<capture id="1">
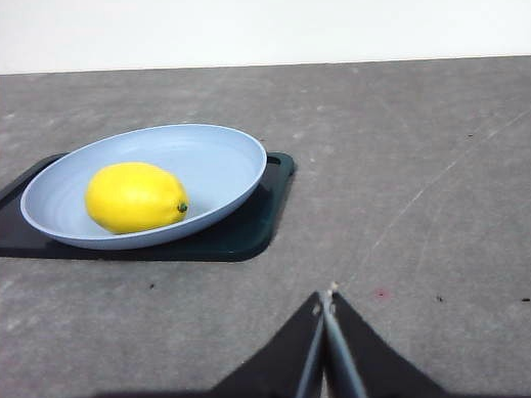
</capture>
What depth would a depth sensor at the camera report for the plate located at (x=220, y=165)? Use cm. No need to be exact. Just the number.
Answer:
44
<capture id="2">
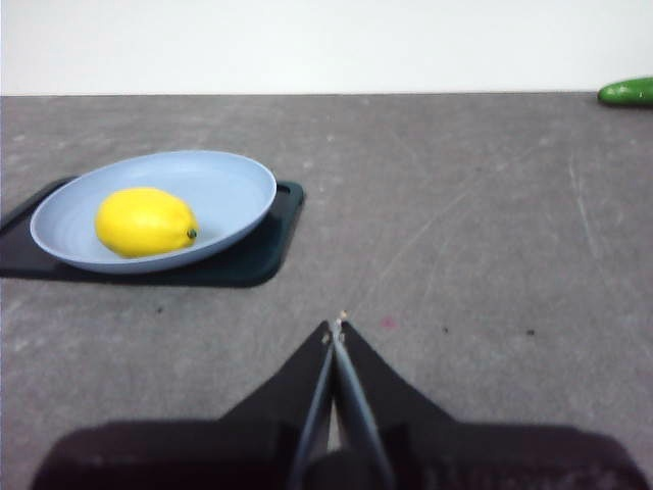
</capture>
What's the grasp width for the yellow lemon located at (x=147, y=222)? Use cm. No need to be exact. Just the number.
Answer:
7
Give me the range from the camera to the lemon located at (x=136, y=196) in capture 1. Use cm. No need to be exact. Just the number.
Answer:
33
